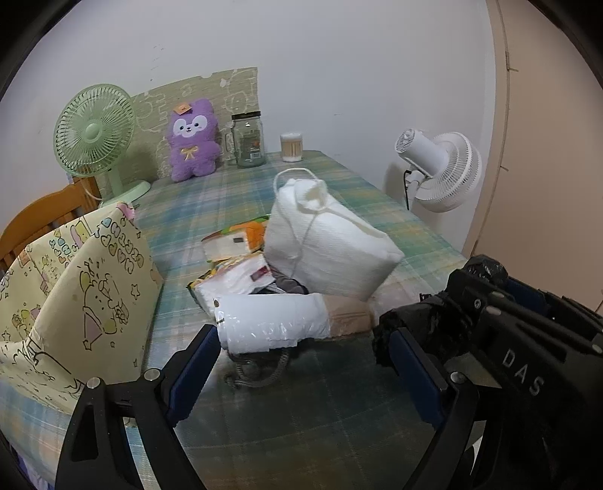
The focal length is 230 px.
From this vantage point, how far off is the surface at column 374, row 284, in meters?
0.136 m.
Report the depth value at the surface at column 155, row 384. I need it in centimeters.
6.1 cm.
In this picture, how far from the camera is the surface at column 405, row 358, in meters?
0.087 m.
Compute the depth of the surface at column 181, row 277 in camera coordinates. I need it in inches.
8.6 in.
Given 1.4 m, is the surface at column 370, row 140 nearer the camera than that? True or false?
True.
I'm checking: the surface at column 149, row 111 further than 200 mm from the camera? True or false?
True.
